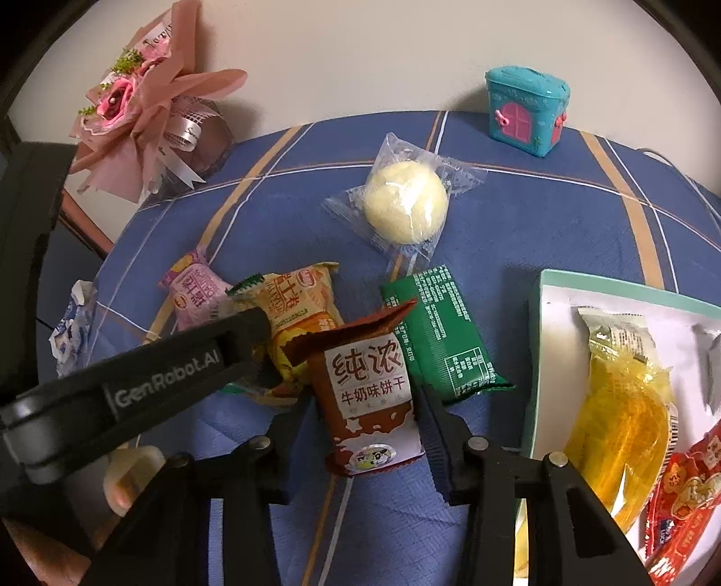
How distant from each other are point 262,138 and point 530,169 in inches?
16.37

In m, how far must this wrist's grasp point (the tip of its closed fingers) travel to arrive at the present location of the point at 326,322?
0.043

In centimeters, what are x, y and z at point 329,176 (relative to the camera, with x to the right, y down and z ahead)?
(-3.6, -14.4, 25.6)

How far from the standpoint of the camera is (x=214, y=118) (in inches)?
10.67

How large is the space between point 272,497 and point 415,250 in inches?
6.62

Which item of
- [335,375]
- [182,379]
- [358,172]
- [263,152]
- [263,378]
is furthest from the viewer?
[263,152]

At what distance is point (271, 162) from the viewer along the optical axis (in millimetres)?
314

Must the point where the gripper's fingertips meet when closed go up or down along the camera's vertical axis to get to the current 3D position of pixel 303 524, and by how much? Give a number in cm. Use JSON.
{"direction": "down", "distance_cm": 8.2}

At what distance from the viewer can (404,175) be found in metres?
0.157

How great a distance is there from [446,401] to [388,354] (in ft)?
0.130

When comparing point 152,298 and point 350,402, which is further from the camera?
point 152,298

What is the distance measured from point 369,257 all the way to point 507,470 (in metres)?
0.164

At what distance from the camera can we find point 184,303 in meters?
0.181

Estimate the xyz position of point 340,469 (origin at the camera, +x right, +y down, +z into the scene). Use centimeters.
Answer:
(-1.1, 7.2, 11.8)

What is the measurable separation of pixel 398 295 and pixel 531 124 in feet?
0.759

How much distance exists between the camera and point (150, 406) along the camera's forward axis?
0.163 feet

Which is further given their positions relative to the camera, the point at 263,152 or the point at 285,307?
the point at 263,152

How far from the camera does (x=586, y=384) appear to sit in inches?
4.65

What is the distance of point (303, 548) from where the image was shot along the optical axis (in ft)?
0.383

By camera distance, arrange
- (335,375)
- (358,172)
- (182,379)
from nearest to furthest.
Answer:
(182,379), (335,375), (358,172)

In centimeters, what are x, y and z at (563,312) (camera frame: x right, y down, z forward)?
(12.2, -0.3, 13.9)

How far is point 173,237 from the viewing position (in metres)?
0.302

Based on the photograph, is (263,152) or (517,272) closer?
(517,272)

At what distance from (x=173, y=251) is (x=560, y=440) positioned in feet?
1.370

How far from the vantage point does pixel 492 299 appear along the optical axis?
157mm

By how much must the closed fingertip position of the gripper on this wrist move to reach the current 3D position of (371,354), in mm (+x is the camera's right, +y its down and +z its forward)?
(1, -22, -20)

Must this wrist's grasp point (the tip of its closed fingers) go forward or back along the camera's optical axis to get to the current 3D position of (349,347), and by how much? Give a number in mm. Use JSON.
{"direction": "back", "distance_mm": 21}
